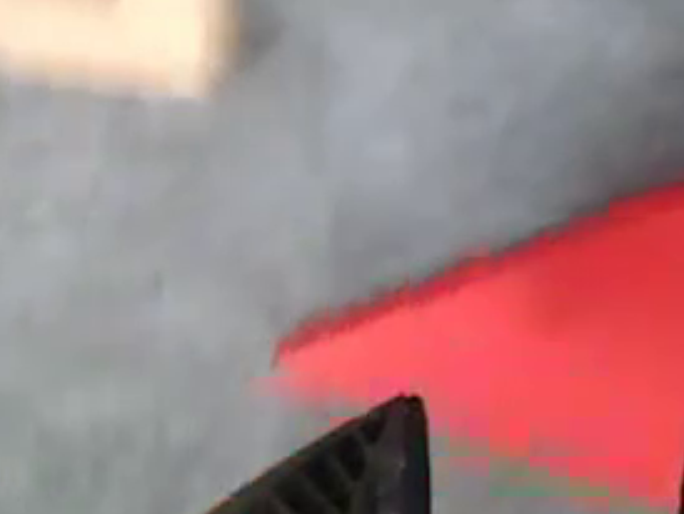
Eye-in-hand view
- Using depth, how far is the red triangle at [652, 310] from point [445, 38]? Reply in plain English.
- The segment joining the red triangle at [652, 310] and point [445, 38] has a length of 2 inches.
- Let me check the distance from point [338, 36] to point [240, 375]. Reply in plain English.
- The distance of point [338, 36] from point [240, 375] is about 2 inches.
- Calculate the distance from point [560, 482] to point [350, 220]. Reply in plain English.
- The vector from point [560, 482] to point [350, 220] has a length of 2 inches.
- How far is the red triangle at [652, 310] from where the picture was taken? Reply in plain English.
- Measured from the camera, the red triangle at [652, 310] is 6 inches away.
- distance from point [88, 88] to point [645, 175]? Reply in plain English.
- Between point [88, 88] and point [645, 175], the distance is 3 inches.
